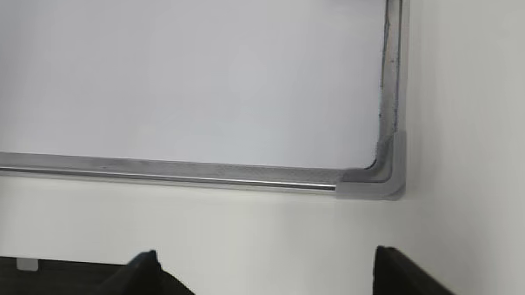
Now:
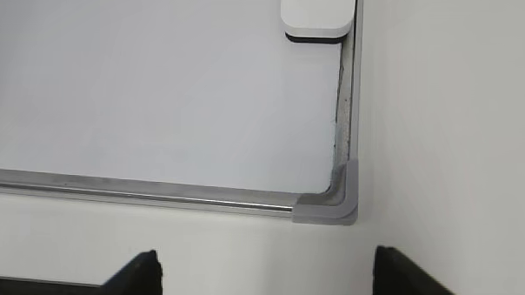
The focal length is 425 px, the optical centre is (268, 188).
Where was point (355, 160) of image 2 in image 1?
[402, 131]
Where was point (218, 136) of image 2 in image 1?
[253, 108]
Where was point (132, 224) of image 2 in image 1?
[173, 206]
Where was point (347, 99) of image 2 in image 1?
[392, 60]
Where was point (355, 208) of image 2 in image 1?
[402, 184]
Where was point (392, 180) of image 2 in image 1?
[443, 150]
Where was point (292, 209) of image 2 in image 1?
[335, 187]
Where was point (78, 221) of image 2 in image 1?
[120, 204]
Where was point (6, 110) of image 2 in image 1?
[35, 90]
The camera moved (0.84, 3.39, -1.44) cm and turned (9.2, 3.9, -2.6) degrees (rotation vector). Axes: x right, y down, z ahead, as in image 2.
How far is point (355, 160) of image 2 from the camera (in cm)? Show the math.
In image 1: (402, 131)
Lens distortion: small
Corrected for the turn = (402, 131) rotated by (-9.2, -3.9, 2.6) degrees = (371, 205)
Parallax in y = 205 - 160 = 45 px
Pixels from centre = 205 - 188 = 17 px
Depth = (focal length · move down - pixels from centre · move ahead) / parallax = (425 · 3.39 - 17 · (-1.44)) / 45 = (1440.75 - (-24.48)) / 45 = 1465.23 / 45 = 32.6 cm
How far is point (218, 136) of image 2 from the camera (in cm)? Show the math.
In image 1: (253, 108)
Lens distortion: small
Corrected for the turn = (253, 108) rotated by (-9.2, -3.9, 2.6) degrees = (226, 176)
Parallax in y = 176 - 136 = 40 px
Pixels from centre = 176 - 188 = -12 px
Depth = (focal length · move down - pixels from centre · move ahead) / parallax = (425 · 3.39 - (-12) · (-1.44)) / 40 = (1440.75 - 17.28) / 40 = 1423.47 / 40 = 35.6 cm
